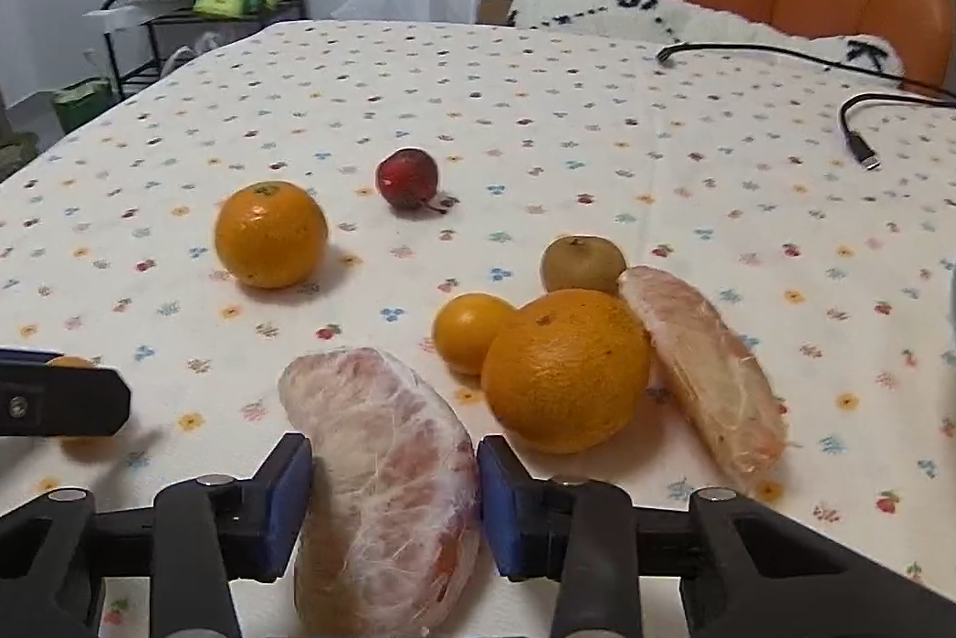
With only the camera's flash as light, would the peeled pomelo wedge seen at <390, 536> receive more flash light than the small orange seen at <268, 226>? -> Yes
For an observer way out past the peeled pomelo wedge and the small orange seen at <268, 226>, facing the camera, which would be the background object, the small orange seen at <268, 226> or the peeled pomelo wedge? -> The peeled pomelo wedge
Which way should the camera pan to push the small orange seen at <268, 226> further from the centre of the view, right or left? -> Right
